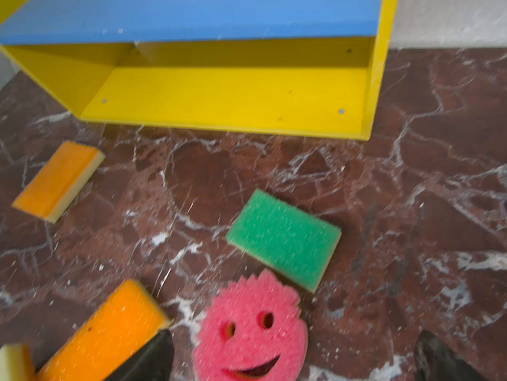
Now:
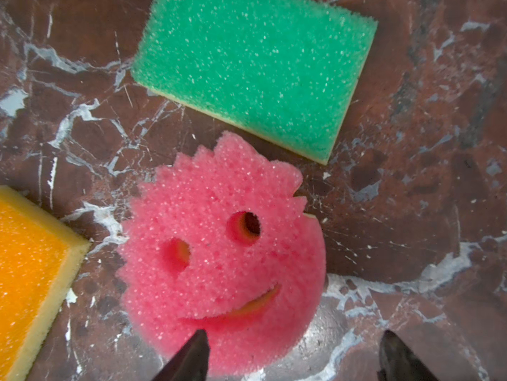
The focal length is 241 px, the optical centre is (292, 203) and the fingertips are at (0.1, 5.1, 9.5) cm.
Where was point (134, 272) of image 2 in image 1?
[204, 335]
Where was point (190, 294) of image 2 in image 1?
[230, 353]
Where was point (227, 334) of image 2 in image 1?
out of view
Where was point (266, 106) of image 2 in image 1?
[285, 259]
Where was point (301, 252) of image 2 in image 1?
[292, 336]
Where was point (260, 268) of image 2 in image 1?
[270, 342]
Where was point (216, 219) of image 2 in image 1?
[252, 312]
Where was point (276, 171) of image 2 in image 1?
[286, 290]
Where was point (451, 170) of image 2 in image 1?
[385, 306]
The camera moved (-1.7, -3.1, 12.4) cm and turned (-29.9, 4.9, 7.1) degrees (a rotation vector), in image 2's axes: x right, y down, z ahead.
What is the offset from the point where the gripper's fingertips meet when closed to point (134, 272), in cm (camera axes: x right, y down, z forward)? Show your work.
In image 1: (204, 335)
Lens distortion: small, but non-square pixels can throw off triangulation
Depth by eye ≈ 11.8 cm
Right of the camera ≈ -7.7 cm
Down from the camera ≈ 3.1 cm
From the fingertips = (right, down, depth) - fingertips = (-7.7, 3.1, 11.8) - (0.1, 5.1, 9.5) = (-7.8, -2.0, 2.3) cm
If I closed now, would that point be between the fingertips? no
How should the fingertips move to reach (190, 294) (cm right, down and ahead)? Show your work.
In image 1: (230, 353)
Lens distortion: small, but non-square pixels can throw off triangulation
Depth by eye ≈ 11.6 cm
Right of the camera ≈ -4.9 cm
Down from the camera ≈ 4.1 cm
From the fingertips = (right, down, depth) - fingertips = (-4.9, 4.1, 11.6) - (0.1, 5.1, 9.5) = (-5.0, -1.0, 2.1) cm
If I closed now, would that point be between the fingertips? no
